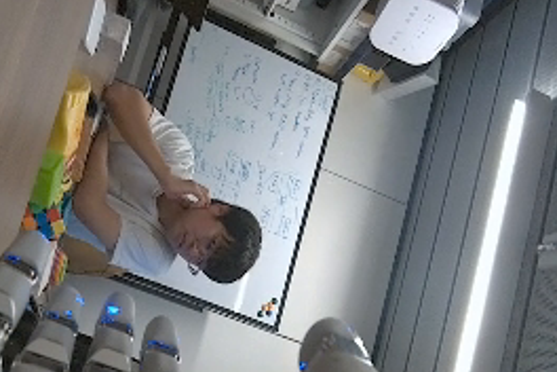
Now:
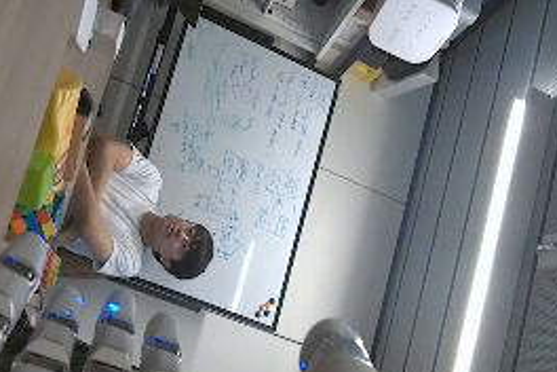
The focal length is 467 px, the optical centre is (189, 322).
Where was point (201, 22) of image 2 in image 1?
[205, 25]
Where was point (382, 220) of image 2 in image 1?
[384, 221]
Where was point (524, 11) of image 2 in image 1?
[524, 14]
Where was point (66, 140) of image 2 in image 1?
[75, 141]
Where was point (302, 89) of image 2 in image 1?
[304, 91]
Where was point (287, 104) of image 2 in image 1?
[290, 106]
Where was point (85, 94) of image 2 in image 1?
[92, 96]
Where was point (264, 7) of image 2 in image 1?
[266, 10]
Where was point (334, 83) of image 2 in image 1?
[336, 85]
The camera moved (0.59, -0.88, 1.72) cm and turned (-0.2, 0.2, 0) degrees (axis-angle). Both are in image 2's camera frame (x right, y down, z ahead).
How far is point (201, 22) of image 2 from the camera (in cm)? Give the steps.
Same point in image 1: (205, 25)
Lens distortion: small, but non-square pixels can throw off triangulation
Depth by eye ≈ 214.5 cm
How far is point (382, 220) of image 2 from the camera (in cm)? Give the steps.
Same point in image 1: (384, 221)
Lens distortion: small, but non-square pixels can throw off triangulation
Depth by eye ≈ 250.3 cm
